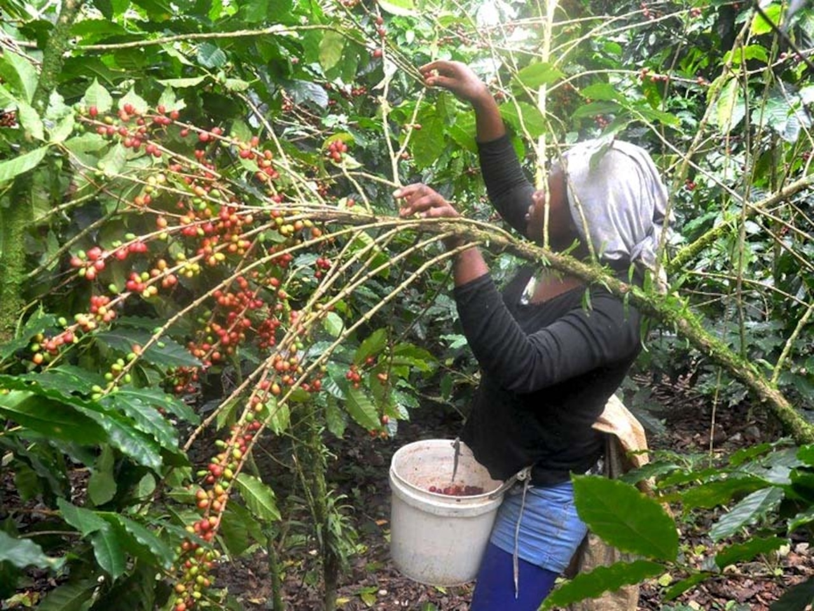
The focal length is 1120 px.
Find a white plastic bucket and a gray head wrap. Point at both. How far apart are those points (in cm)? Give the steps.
White plastic bucket: pixel (437, 515), depth ≈ 251.4 cm
Gray head wrap: pixel (617, 200), depth ≈ 234.0 cm
Offset across the image ≈ 78.7 cm
Depth offset = 251.4 - 234.0 = 17.4 cm
Total distance = √(offset across the image² + depth offset²) = √(78.7² + 17.4²) = 80.6 cm
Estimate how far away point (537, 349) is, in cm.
228.0
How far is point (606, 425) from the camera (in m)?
2.561
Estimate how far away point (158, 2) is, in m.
2.115
